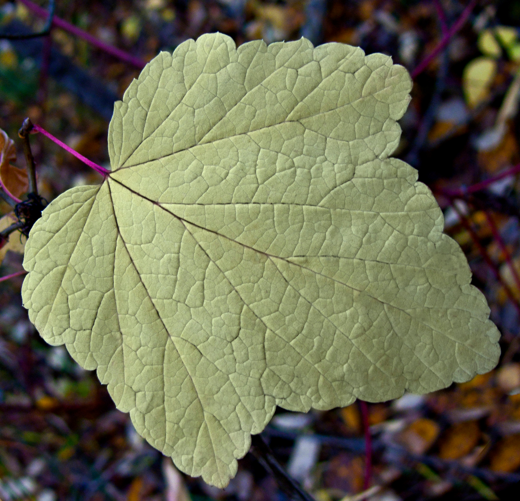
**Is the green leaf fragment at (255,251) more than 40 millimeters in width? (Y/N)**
Y

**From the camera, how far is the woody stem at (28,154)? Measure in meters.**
0.108 meters

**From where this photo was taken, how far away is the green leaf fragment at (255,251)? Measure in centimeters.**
10.4 centimeters

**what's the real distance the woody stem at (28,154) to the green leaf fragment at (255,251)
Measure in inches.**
1.8 inches

